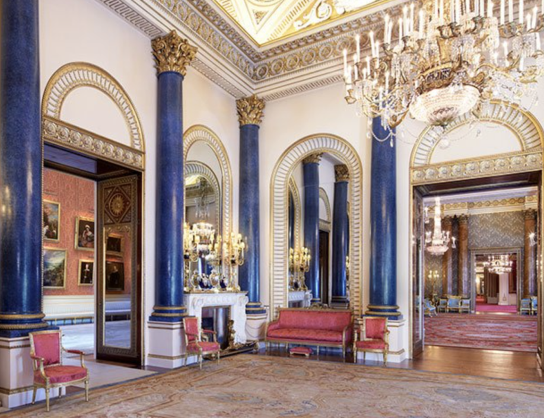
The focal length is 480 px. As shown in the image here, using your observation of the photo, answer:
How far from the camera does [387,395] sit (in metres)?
5.91

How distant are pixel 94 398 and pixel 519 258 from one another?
751 inches

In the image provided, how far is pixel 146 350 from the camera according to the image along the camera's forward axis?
7834 mm

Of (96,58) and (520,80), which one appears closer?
(520,80)

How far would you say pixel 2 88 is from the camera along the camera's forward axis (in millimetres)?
5466

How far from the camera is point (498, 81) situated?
580 centimetres

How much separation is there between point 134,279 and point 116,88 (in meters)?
3.11

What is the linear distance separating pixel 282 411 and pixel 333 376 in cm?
196

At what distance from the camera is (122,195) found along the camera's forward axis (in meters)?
8.23

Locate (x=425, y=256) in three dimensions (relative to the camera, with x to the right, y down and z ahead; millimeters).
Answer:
(7294, 2248, 22696)

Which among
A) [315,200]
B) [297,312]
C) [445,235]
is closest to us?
[297,312]

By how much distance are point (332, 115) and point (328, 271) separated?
6.70 meters

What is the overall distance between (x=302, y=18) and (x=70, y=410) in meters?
8.46

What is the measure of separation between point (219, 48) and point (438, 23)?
16.3 ft

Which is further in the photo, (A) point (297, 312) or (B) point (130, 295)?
(A) point (297, 312)

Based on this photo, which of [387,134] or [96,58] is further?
[387,134]

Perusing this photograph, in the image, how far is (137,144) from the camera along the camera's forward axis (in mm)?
7827

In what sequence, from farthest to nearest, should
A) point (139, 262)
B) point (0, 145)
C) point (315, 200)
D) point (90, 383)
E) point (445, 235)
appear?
1. point (445, 235)
2. point (315, 200)
3. point (139, 262)
4. point (90, 383)
5. point (0, 145)

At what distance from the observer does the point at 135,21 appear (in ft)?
25.3

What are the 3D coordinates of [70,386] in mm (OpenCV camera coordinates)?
(-2616, 2307, 6236)

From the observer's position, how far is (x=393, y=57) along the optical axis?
591 centimetres

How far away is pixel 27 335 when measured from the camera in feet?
17.7

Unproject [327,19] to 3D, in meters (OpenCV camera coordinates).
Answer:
(1.12, -3.84, 9.61)
